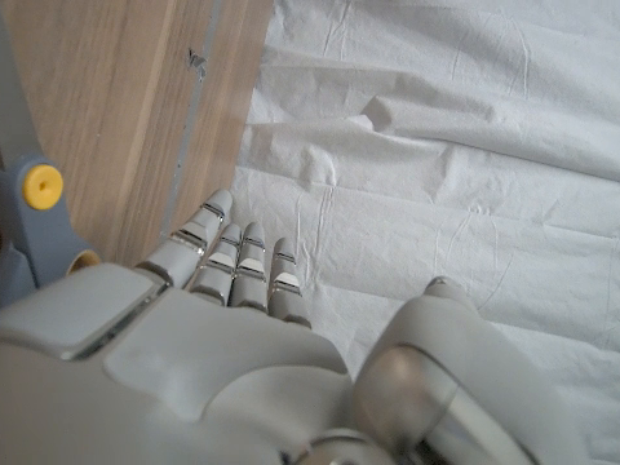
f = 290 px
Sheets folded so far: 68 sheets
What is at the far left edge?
It is a pair of scissors with grey and yellow parts.
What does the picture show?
A grey robotic hand reaches over a wrinkled white sheet lying on a wood-grain surface, with a grey and yellow tool at the left edge.
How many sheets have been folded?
68 sheets
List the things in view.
Robotic hand, wrinkled white sheet, wood-grain surface, scissors
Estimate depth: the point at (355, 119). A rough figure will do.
22 inches
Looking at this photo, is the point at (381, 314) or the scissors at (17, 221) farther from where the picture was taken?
The point at (381, 314)
